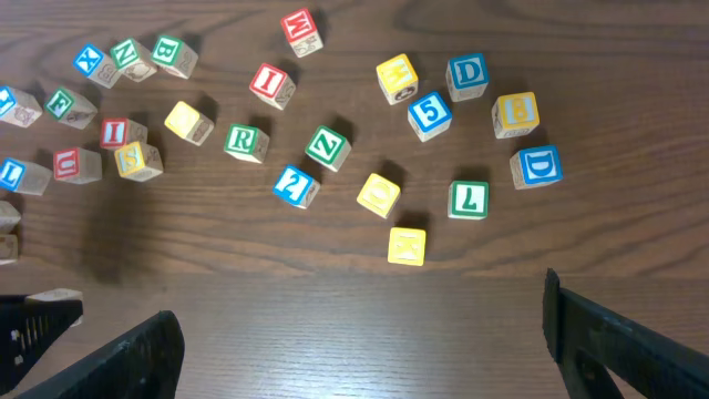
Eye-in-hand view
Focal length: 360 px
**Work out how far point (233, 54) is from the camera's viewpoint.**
Roughly 39.5 cm.

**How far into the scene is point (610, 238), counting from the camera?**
Roughly 31.4 cm.

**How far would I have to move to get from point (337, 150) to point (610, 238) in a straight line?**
Roughly 25.5 cm.

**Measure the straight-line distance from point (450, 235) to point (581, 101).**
Roughly 17.5 cm.

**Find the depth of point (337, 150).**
Roughly 33.1 cm.

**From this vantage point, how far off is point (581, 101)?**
Roughly 33.3 cm.

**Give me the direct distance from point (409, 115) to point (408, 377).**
Roughly 23.9 cm.

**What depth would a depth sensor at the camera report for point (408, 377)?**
Roughly 32.4 cm.

